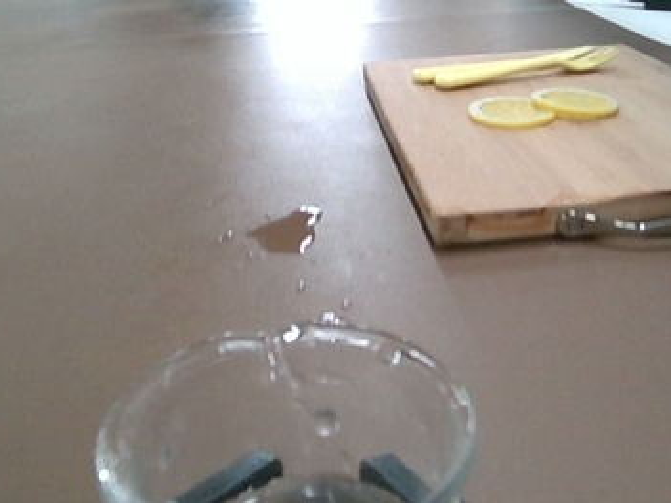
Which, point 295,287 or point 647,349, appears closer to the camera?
point 647,349

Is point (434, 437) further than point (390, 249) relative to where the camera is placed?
No

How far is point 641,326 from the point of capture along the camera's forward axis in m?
0.286

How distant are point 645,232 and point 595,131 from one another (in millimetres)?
114

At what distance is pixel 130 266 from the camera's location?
0.369 m

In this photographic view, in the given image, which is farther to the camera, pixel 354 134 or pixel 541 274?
pixel 354 134

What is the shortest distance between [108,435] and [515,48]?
2.227 ft

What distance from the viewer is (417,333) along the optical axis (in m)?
0.296

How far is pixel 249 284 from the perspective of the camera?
0.345 metres

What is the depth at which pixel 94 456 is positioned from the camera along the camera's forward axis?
9.85 inches

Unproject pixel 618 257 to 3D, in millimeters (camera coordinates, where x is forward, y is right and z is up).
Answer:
(337, 132, -3)

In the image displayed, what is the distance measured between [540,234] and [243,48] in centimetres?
54.6

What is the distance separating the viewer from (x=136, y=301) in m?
0.339

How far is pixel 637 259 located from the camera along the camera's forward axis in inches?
13.15

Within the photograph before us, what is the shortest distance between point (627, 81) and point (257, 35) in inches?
19.03

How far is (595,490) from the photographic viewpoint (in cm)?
21.6

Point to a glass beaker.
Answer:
[283, 486]

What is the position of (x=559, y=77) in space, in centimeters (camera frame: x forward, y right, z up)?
(55.9, 17.4, 13.5)
